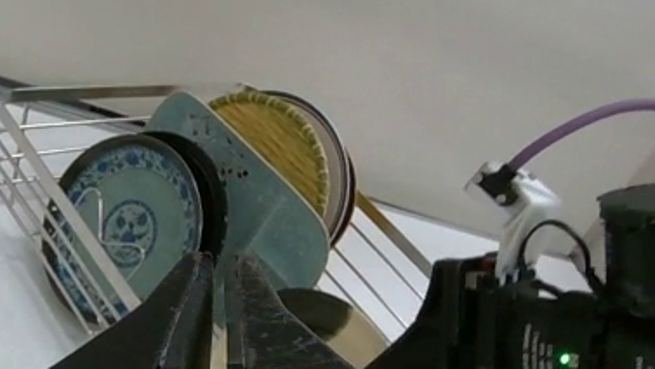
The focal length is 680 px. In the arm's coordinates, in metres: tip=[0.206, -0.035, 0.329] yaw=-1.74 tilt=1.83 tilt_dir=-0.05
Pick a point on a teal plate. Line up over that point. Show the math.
Teal plate: at (131, 220)
Where the gripper would land: below the image
Offset right in the image: about 0.018 m
Offset up in the image: about 0.315 m
Image right, in the arm's axes = (cos(yaw), sin(yaw)) = (cos(-1.74), sin(-1.74)) = (-0.168, -0.986)
Image up, in the arm's axes = (-sin(yaw), cos(yaw)) = (0.986, -0.168)
Move = offset right * image right + offset up * image up = 0.018 * (-0.168, -0.986) + 0.315 * (0.986, -0.168) = (0.308, -0.071) m
New position = tip + move = (0.206, -0.035) + (0.308, -0.071) = (0.514, -0.106) m
Distance to move = sqrt(0.308^2 + (-0.071)^2) = 0.316 m
Lined up before moving (within 0.02 m)? 0.316 >= 0.02, so no
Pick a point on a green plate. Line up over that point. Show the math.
Green plate: at (273, 206)
Where the gripper would land: below the image
Offset right in the image: about 0.114 m
Offset up in the image: about 0.313 m
Image right, in the arm's axes = (cos(yaw), sin(yaw)) = (cos(-1.74), sin(-1.74)) = (-0.168, -0.986)
Image up, in the arm's axes = (-sin(yaw), cos(yaw)) = (0.986, -0.168)
Move = offset right * image right + offset up * image up = 0.114 * (-0.168, -0.986) + 0.313 * (0.986, -0.168) = (0.289, -0.165) m
New position = tip + move = (0.206, -0.035) + (0.289, -0.165) = (0.495, -0.200) m
Distance to move = sqrt(0.289^2 + (-0.165)^2) = 0.333 m
Lined up before moving (within 0.02 m)? 0.333 >= 0.02, so no
